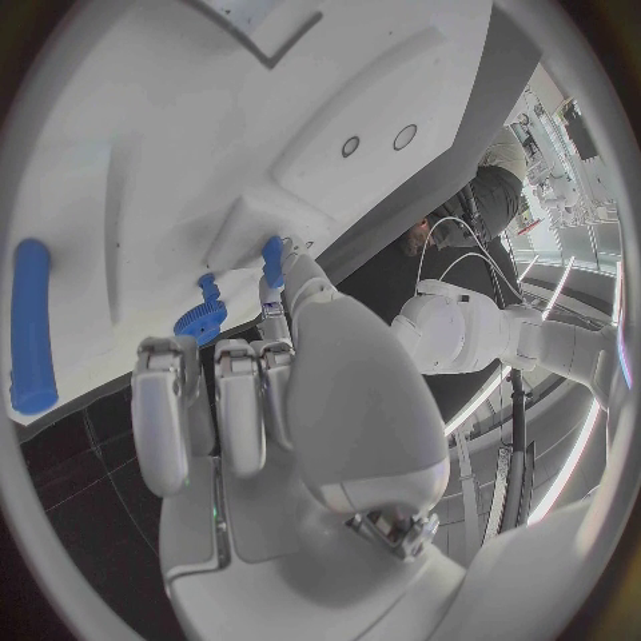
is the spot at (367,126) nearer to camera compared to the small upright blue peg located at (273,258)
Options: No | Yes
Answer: Yes
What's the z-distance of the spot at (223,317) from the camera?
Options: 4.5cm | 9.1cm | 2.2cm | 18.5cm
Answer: 18.5cm
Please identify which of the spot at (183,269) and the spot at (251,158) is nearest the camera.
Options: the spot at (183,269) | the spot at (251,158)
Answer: the spot at (251,158)
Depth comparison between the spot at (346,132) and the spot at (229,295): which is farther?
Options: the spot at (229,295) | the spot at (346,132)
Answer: the spot at (229,295)
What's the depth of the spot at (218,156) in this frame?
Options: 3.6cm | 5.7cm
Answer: 5.7cm
